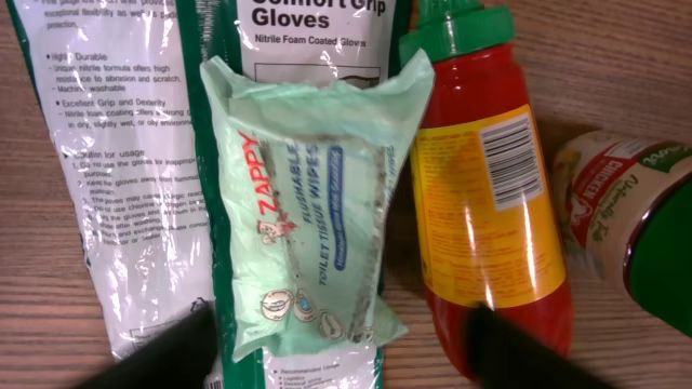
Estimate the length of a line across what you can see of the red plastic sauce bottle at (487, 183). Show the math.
Actual size ≈ 4.8 cm
Edge pixels: (415, 199), (544, 172)
Size in pixels = √((544 - 415)² + (199 - 172)²) = 132 px
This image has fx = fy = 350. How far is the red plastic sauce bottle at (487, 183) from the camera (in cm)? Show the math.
Depth = focal length × actual size / size in pixels = 350 × 4.8 / 132 = 12.7 cm
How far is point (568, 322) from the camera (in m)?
0.14
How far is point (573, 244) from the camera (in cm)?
15.4
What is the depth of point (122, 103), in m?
0.12
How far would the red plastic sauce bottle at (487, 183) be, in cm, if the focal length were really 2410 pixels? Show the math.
Depth = focal length × actual size / size in pixels = 2410 × 4.8 / 132 = 87.6 cm
